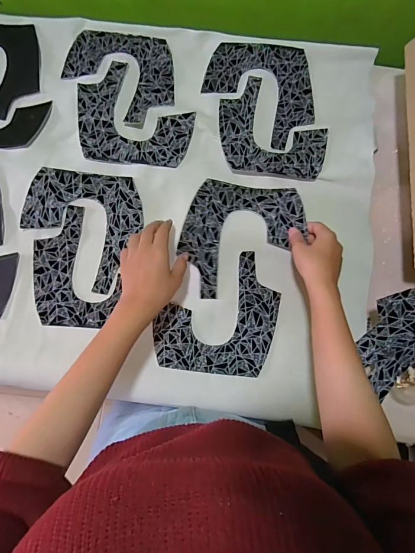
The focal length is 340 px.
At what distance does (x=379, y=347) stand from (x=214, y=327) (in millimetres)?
230

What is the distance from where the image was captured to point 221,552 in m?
0.176

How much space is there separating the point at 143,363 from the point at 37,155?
14.17 inches

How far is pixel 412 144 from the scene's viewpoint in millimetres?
478

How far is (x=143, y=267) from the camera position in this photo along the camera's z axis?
1.403ft

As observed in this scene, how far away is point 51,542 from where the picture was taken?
18.3cm

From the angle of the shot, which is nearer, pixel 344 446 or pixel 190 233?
pixel 344 446

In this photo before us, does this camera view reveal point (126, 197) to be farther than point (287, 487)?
Yes

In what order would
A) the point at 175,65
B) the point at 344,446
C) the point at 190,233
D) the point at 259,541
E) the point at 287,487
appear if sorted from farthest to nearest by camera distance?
the point at 175,65 > the point at 190,233 > the point at 344,446 > the point at 287,487 > the point at 259,541

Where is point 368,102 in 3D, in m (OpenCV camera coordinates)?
(0.270, -0.292, 0.569)

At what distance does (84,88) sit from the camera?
1.786ft

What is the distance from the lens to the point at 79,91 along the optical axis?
0.543 metres

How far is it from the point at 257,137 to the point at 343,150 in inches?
5.63

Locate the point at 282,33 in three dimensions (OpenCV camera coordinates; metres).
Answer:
(0.129, -0.417, 0.583)

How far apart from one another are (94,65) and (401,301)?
59.8cm

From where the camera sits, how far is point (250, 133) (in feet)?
1.820

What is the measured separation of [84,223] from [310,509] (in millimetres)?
471

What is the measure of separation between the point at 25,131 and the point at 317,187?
47.4 centimetres

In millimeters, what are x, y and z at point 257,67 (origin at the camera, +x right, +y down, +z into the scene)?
(84, -354, 572)

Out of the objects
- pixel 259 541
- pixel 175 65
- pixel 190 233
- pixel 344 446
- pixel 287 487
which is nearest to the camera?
pixel 259 541

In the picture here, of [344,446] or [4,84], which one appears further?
[4,84]

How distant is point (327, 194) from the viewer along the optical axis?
541mm

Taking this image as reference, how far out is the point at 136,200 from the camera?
528 mm
